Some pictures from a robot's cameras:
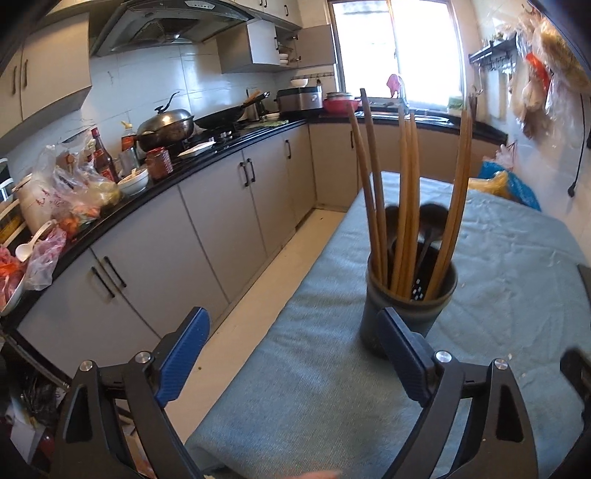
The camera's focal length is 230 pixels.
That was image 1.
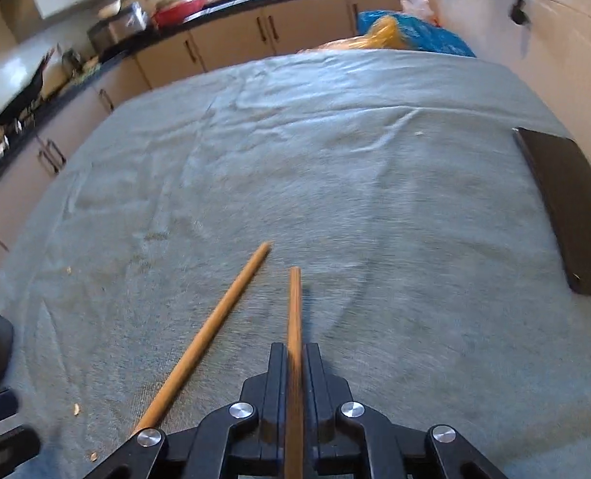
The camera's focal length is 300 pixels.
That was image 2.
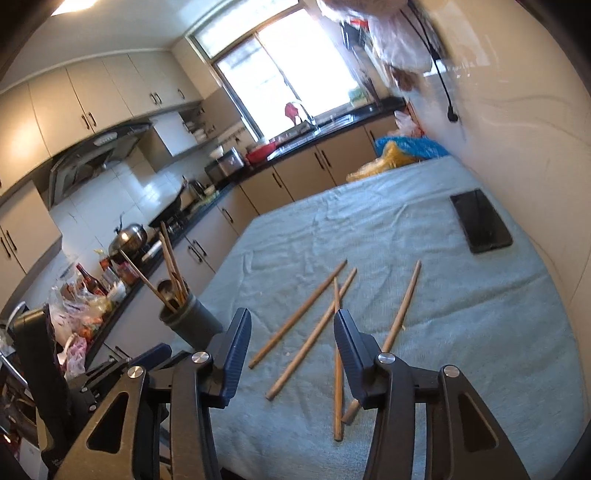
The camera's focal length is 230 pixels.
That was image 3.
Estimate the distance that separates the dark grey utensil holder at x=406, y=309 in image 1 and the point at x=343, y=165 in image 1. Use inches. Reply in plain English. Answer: approx 62.2 inches
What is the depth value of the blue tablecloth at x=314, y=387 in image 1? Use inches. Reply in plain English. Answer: About 7.4 inches.
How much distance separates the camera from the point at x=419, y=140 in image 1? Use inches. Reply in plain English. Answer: Approximately 46.3 inches.
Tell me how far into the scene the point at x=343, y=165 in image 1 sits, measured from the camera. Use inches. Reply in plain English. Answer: 61.4 inches or so.
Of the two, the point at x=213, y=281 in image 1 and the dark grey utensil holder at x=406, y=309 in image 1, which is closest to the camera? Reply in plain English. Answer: Closer: the dark grey utensil holder at x=406, y=309 in image 1
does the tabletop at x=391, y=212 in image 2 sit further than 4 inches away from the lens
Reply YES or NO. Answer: YES
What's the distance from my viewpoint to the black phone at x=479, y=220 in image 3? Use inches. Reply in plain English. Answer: I'd say 10.5 inches.
